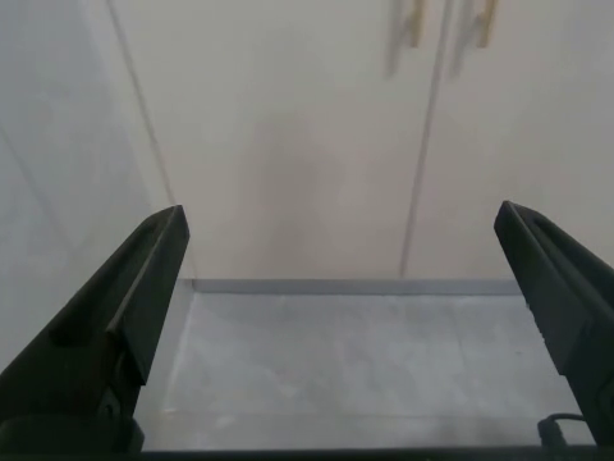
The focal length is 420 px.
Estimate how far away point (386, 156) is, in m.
0.612
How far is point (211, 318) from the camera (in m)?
0.853
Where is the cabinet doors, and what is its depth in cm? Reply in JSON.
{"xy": [289, 128], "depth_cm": 58.0}
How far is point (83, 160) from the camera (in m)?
0.485
